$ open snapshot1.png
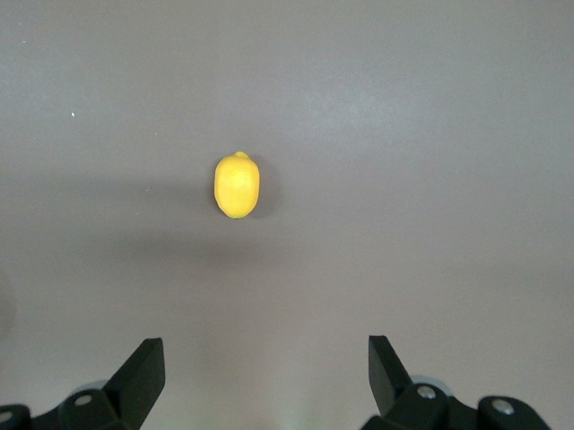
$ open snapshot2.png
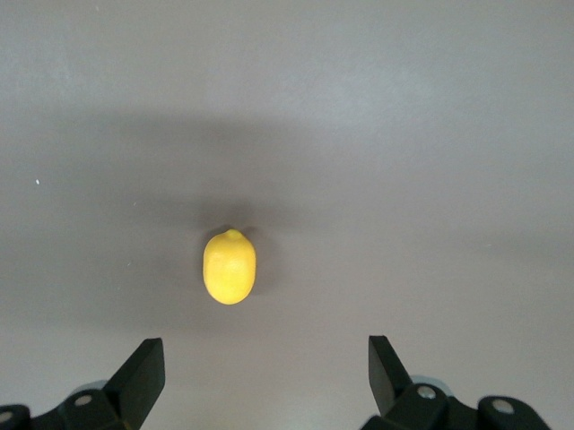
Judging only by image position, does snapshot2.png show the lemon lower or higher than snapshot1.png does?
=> Lower.
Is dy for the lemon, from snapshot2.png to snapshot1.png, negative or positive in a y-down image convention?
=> Negative.
